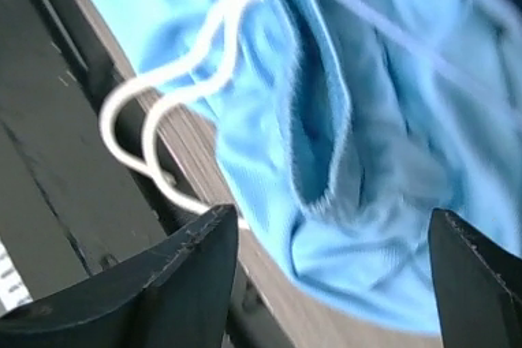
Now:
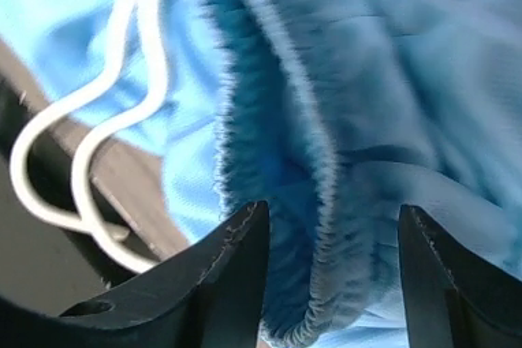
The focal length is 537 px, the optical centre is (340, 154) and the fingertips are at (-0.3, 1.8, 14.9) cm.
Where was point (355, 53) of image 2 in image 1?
[361, 60]
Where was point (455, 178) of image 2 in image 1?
[414, 142]
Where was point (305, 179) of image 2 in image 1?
[319, 135]
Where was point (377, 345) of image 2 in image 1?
[348, 261]
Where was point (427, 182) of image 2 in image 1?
[396, 142]
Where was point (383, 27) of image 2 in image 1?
[379, 47]
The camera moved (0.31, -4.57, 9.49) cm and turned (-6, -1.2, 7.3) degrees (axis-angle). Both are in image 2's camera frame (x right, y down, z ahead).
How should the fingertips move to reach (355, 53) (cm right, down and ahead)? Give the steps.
Same point in image 1: (361, 60)
Lens distortion: small
With the camera's turn undone = (361, 60) rotated by (6, 1.2, -7.3) degrees = (357, -2)
Shift in y = -2 − 53 = -55 px
Pixels from centre = -2 − 154 = -156 px
Depth = (focal length × move down − pixels from centre × move ahead) / shift = (537 × (-4.57) − (-156) × 9.49) / (-55) = (-2454.09 − (-1480.44)) / (-55) = -973.65 / (-55) = 17.7 cm
Right of the camera = (x − centre x) × depth / focal length = (355 − 340) × 17.7 / 537 = 0.5 cm
Down from the camera = (y − centre y) × depth / focal length = (53 − 154) × 17.7 / 537 = -3.3 cm
From the fingertips = (right, down, depth) − fingertips = (0.5, -3.3, 17.7) − (-0.3, 1.8, 14.9) = (0.8, -5.1, 2.8) cm
If I closed now, would that point be between the fingertips? no
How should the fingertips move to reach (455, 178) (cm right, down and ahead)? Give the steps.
Same point in image 1: (414, 142)
Lens distortion: small
With the camera's turn undone = (414, 142) rotated by (6, 1.2, -7.3) degrees = (420, 75)
Shift in y = 75 − 178 = -103 px
Pixels from centre = 75 − 154 = -79 px
Depth = (focal length × move down − pixels from centre × move ahead) / shift = (537 × (-4.57) − (-79) × 9.49) / (-103) = (-2454.09 − (-749.71)) / (-103) = -1704.38 / (-103) = 16.5 cm
Right of the camera = (x − centre x) × depth / focal length = (455 − 340) × 16.5 / 537 = 3.5 cm
Down from the camera = (y − centre y) × depth / focal length = (178 − 154) × 16.5 / 537 = 0.7 cm
From the fingertips = (right, down, depth) − fingertips = (3.5, 0.7, 16.5) − (-0.3, 1.8, 14.9) = (3.8, -1.1, 1.6) cm
If I closed now, would that point be between the fingertips? no
